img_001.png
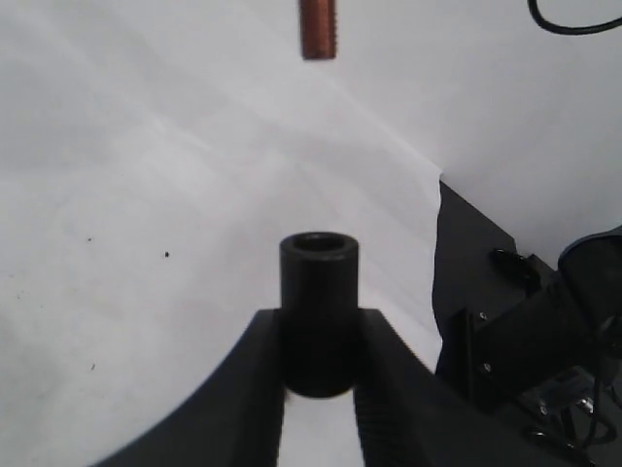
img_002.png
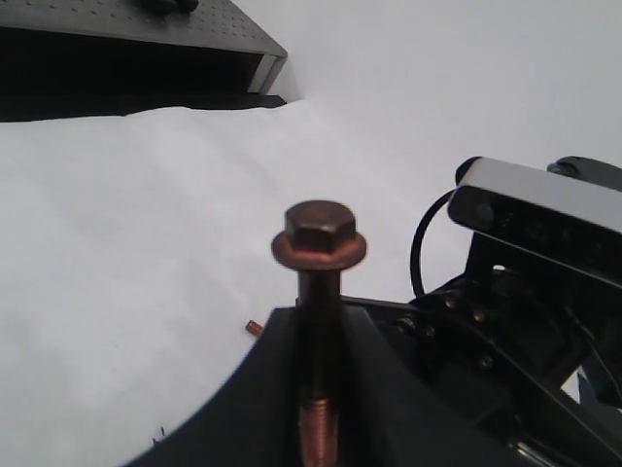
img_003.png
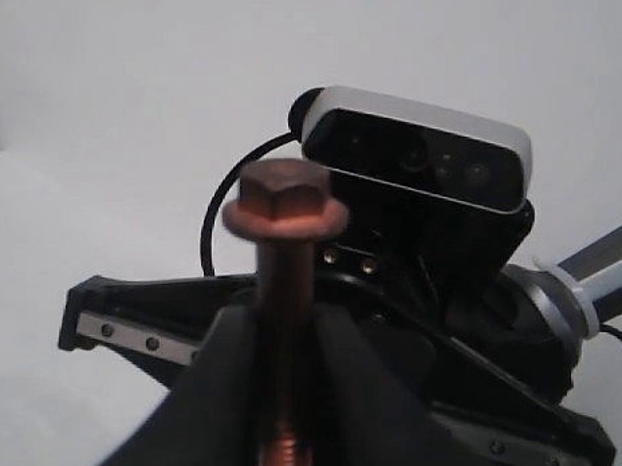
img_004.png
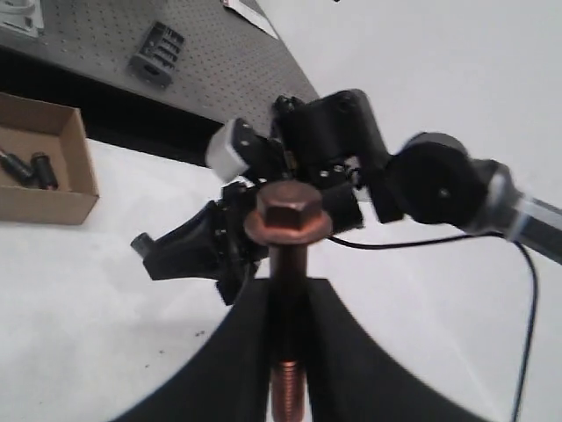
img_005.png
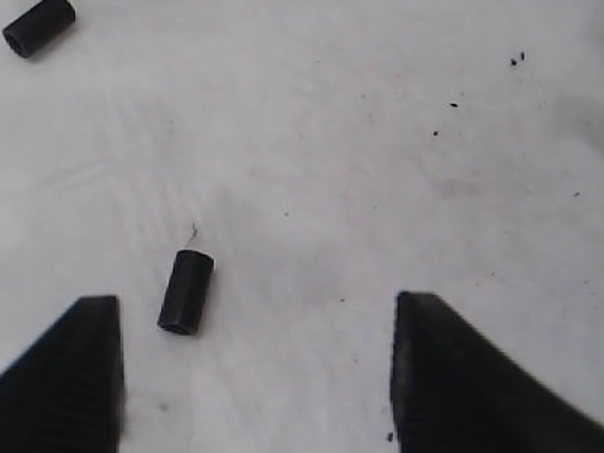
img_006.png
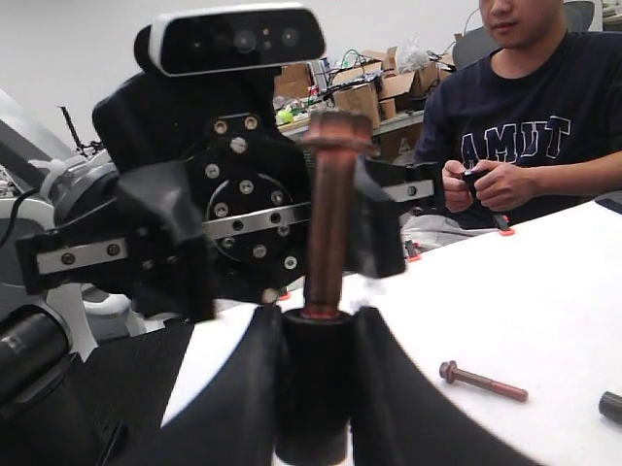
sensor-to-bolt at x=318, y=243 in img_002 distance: 9.6 cm
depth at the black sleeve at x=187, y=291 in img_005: 31.9 cm
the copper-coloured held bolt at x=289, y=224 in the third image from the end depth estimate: 9.7 cm
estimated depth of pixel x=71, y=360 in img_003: 52.7 cm
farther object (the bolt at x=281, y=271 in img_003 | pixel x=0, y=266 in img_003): pixel x=0, y=266 in img_003
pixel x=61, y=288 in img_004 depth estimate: 42.2 cm
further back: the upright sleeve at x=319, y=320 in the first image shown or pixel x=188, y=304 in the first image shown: pixel x=188, y=304 in the first image shown
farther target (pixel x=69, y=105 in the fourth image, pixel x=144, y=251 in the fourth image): pixel x=69, y=105 in the fourth image
